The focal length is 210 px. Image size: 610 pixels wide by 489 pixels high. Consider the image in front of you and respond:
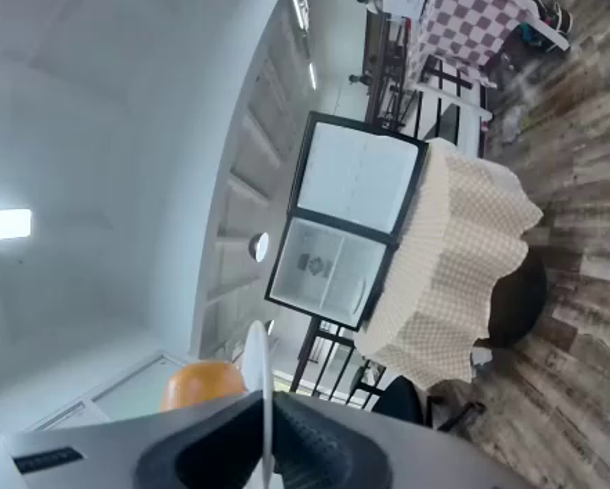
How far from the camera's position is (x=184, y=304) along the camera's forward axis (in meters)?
1.866

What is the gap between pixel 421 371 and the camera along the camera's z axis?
68.3cm

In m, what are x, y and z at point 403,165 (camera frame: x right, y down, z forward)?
(0.364, -0.296, 0.758)

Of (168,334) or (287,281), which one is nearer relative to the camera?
(287,281)

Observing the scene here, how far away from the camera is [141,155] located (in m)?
1.790

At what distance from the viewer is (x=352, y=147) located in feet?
2.567

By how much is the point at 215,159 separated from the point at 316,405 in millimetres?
2056

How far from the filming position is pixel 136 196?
5.951 ft

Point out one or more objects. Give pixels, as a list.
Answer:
- food (204,384)
- plate (264,389)

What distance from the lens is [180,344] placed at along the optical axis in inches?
74.67

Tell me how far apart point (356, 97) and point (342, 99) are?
0.255 metres

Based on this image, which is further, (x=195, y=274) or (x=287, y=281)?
(x=195, y=274)

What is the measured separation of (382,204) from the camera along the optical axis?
0.802m

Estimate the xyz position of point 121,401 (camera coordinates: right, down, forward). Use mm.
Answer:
(-1457, 1212, 976)

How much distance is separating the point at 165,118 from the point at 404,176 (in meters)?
2.290

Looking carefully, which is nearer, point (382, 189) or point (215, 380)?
point (215, 380)

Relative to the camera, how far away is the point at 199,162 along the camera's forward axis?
1.783 m

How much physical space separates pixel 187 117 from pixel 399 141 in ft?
6.531
